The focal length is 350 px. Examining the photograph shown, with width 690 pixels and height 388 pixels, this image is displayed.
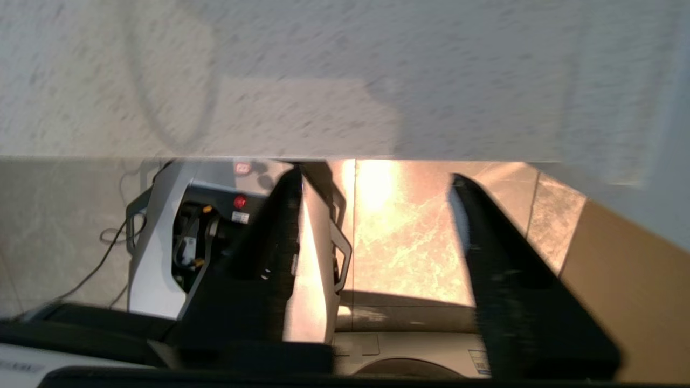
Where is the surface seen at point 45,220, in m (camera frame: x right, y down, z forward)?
(-1.077, 0.086, 1.226)

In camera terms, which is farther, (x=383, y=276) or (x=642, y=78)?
(x=383, y=276)

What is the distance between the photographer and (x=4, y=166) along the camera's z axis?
1176mm

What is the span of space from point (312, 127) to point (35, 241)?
60.38 inches

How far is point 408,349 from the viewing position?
142.7cm

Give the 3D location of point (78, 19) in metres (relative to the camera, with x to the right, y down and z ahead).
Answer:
(-0.144, -0.096, 0.185)

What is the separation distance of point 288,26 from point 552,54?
14.5 cm

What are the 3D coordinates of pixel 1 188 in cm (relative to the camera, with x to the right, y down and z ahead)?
(-120.6, -2.8, 120.0)

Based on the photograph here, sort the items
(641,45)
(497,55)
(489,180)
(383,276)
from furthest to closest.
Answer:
(383,276) → (489,180) → (497,55) → (641,45)

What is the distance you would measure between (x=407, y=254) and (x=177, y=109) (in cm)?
125.8

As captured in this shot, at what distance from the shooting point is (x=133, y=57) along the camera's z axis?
0.191 meters

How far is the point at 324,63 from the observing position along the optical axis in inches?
7.56

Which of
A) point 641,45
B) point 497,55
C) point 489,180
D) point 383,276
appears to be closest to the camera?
point 641,45

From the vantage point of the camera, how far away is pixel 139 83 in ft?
0.643

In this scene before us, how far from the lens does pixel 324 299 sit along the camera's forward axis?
1.149 metres

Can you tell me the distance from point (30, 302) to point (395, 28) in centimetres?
172.3

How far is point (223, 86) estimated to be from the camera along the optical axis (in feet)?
0.644

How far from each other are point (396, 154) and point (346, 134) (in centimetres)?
3.3

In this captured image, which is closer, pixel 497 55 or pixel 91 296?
pixel 497 55

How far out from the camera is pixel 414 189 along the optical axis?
4.130 ft

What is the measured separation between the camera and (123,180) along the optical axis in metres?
1.203

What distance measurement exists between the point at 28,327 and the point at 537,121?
0.458m
